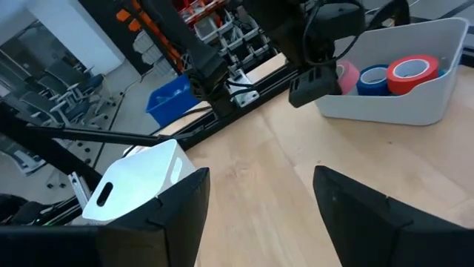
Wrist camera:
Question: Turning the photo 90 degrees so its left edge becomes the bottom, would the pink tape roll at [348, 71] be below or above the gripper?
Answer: above

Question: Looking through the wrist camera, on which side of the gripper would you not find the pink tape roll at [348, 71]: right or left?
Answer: left

